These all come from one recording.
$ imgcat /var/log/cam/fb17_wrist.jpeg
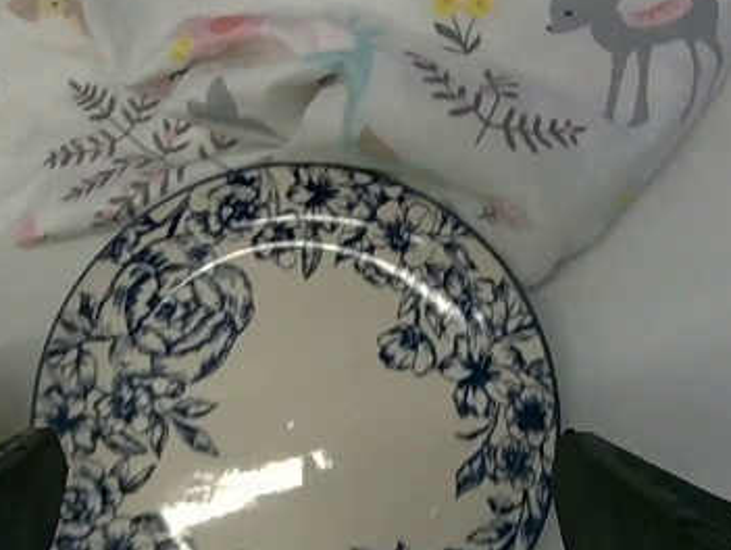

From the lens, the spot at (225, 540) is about 32.8 cm away.
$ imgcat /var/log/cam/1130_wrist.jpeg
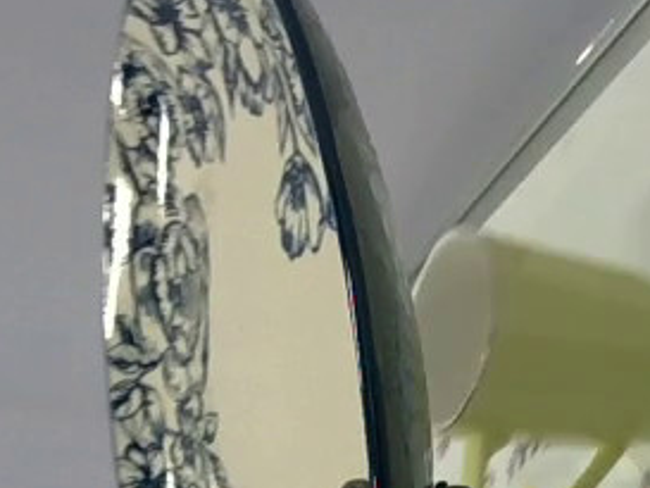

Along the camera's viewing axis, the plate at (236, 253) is 22.3 cm out.
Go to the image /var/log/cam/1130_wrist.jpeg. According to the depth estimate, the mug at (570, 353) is 33.9 cm from the camera.
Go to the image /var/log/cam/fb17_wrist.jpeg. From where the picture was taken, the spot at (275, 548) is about 32.7 cm away.
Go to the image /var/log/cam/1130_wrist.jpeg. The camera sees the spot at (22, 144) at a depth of 62.9 cm.
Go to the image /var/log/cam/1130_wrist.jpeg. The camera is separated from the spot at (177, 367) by 25.7 cm.
